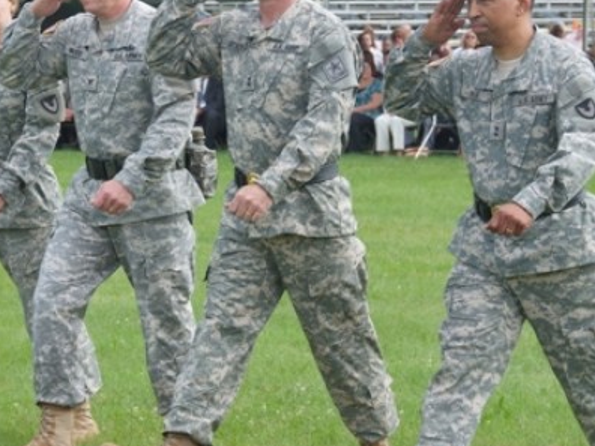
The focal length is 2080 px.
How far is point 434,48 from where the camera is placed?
25.1ft

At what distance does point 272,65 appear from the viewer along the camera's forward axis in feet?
25.2

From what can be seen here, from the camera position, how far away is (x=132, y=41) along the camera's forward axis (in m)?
8.43

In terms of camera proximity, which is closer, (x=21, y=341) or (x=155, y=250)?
(x=155, y=250)

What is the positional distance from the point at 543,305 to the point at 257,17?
4.99 feet

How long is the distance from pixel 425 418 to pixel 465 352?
0.89ft

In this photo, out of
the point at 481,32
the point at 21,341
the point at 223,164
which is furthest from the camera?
the point at 223,164

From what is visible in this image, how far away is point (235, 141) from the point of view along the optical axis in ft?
25.7

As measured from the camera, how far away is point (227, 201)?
757cm

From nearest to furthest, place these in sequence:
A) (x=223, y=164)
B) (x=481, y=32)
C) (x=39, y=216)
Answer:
1. (x=481, y=32)
2. (x=39, y=216)
3. (x=223, y=164)

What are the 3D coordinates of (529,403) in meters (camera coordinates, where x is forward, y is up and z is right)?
(10.10, -0.87, 1.12)

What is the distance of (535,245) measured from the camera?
7304 millimetres

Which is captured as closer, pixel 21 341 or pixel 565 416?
pixel 565 416

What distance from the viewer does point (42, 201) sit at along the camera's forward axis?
906 cm

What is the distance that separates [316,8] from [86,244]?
1482 mm

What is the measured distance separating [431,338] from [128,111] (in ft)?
13.9

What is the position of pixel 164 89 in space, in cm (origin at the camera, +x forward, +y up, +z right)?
(816, 53, -52)

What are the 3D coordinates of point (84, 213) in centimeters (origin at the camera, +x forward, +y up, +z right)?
(849, 4, -87)

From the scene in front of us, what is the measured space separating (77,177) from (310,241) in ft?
4.35

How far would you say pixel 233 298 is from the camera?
7776 mm

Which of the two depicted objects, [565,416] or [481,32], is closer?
[481,32]

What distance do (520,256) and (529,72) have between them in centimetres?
65

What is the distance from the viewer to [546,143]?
7.35 metres
